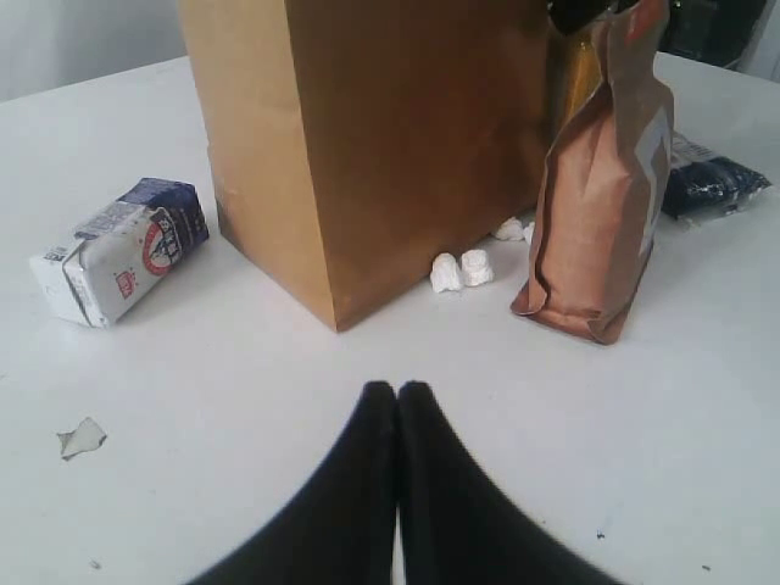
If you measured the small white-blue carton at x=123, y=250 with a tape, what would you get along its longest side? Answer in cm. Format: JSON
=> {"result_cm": 10.9}
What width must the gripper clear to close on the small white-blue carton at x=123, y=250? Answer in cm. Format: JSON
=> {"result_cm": 5.6}
